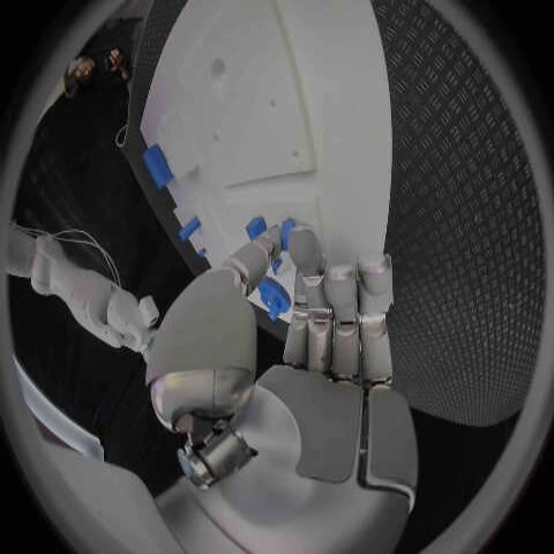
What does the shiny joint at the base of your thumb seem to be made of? It seems to be made of metal.
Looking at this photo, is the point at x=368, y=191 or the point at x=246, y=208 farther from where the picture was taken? the point at x=246, y=208
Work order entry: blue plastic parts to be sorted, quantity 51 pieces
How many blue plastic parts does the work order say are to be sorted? 51 pieces
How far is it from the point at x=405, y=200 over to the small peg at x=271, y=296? about 188 mm
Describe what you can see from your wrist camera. A grey robotic hand with jointed fingers reaches toward a pale board or surface with several small blue pieces along its edge, and one blue piece is at the fingertips. Another light-coloured robotic hand is at the left, with thin wires near it. A dark textured surface with small slot-like marks fills the right side, and the background at the left is mostly black.
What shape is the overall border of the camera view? Roughly circular
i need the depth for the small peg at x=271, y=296 about 228 mm
